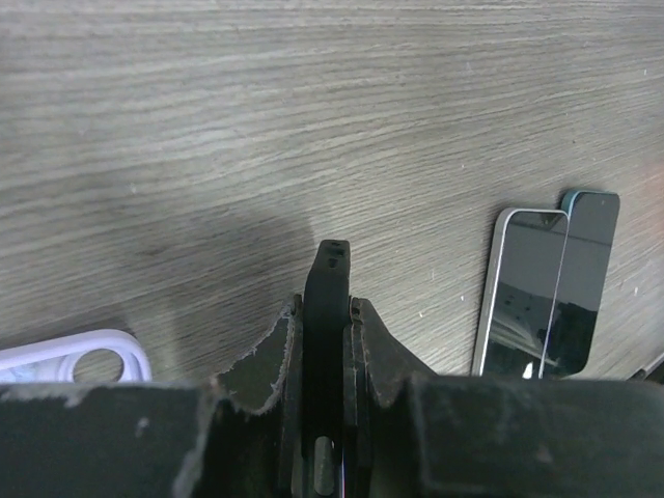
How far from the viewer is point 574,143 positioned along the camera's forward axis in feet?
1.009

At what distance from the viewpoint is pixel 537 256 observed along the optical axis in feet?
0.952

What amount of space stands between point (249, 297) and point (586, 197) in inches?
9.95

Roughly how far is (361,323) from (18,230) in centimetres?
11.1

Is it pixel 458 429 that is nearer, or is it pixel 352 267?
pixel 458 429

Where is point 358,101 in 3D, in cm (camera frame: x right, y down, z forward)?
(1.2, -6.7, 20.2)

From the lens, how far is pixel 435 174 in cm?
23.7

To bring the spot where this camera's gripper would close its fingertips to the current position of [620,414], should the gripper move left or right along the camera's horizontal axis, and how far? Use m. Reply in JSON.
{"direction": "right", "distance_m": 0.022}

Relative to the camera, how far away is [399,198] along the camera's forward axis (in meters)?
0.226

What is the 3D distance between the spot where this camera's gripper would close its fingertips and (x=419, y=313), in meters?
0.113

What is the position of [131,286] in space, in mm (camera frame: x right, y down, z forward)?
(-72, 14, 162)

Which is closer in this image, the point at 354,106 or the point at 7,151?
the point at 7,151

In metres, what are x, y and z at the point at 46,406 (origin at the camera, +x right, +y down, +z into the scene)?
(-0.021, 0.012, 0.033)

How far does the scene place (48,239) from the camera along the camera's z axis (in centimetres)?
14.5

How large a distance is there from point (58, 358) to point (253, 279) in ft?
0.243

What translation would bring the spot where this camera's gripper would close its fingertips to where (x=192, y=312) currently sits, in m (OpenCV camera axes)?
(-0.054, 0.006, 0.027)

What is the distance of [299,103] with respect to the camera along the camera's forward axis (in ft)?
0.609

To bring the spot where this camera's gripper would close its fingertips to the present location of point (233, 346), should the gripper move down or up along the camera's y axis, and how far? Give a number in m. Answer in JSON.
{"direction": "down", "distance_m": 0.022}

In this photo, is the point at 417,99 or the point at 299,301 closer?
the point at 299,301

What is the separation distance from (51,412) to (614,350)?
48.0 centimetres

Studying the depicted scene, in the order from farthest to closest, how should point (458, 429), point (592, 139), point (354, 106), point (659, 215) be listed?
point (659, 215)
point (592, 139)
point (354, 106)
point (458, 429)

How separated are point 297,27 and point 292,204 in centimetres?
7.1

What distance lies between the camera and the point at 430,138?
0.756 feet

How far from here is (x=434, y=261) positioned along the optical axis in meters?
0.248

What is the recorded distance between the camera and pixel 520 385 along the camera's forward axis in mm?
34

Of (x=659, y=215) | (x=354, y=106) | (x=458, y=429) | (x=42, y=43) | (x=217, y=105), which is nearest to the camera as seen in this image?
(x=458, y=429)

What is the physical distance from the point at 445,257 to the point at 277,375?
0.187 meters
